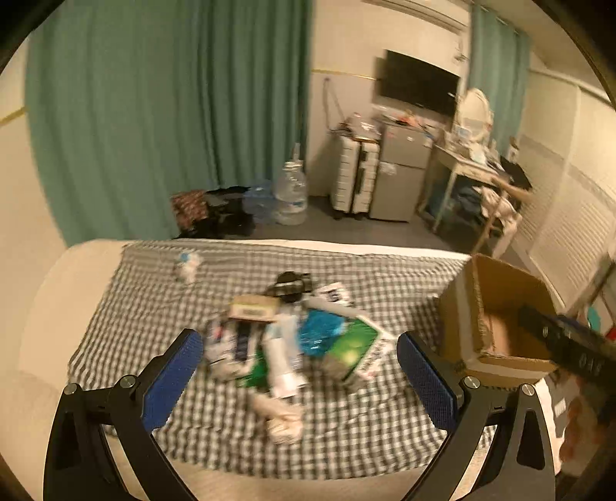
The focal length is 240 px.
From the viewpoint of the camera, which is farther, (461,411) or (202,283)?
(202,283)

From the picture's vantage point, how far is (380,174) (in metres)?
1.589

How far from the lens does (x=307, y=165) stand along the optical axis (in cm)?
196.1

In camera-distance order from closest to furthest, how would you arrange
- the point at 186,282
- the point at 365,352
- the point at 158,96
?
the point at 365,352, the point at 186,282, the point at 158,96

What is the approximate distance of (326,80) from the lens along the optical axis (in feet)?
4.786

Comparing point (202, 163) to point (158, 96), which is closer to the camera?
point (158, 96)

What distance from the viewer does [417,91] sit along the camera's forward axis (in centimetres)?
138.0

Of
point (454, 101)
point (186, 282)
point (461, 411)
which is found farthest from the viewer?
point (454, 101)

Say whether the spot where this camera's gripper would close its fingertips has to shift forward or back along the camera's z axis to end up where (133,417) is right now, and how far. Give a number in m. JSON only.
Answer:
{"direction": "back", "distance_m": 0.084}

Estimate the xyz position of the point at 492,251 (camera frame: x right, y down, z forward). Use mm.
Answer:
(1576, -104, 1459)

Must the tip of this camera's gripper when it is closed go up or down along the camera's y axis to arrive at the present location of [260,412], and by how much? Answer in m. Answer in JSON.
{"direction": "down", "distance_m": 0.199}

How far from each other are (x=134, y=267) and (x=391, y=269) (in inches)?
25.59

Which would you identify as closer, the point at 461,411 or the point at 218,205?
the point at 461,411

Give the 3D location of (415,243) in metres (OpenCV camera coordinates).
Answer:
(0.909, -0.162, 1.682)

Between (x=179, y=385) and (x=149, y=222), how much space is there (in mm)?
1367

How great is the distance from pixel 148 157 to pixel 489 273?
154.3cm

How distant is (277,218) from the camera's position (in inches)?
68.15

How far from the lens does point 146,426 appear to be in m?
0.049

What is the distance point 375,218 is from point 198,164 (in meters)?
1.580

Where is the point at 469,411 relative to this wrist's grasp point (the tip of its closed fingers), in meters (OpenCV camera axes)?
(0.054, 0.012, -0.081)

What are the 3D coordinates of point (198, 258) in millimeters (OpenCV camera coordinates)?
(-229, -13, 510)

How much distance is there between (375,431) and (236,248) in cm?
48.8

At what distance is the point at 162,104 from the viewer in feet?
3.489

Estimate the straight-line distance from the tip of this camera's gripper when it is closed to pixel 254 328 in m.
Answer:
0.304

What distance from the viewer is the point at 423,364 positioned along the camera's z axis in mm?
80

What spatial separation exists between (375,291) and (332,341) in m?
0.159

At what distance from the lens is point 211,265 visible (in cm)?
53.8
